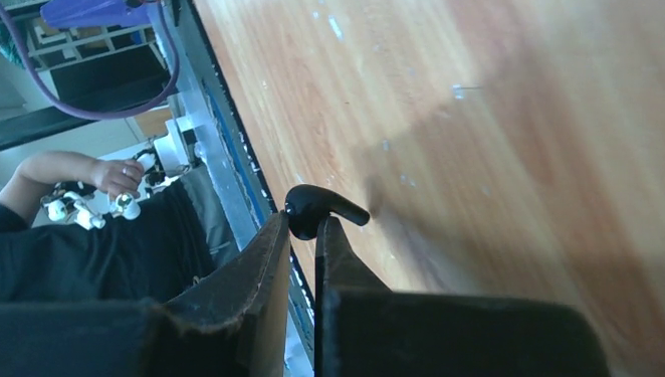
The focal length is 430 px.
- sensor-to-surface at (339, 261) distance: 9.9 centimetres
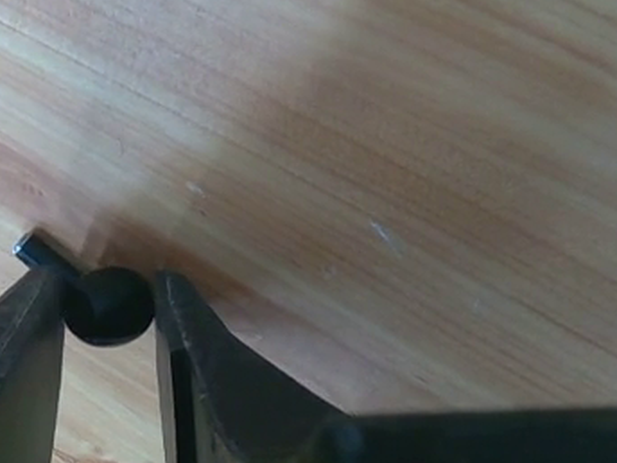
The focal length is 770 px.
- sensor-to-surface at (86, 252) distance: 15.0 centimetres
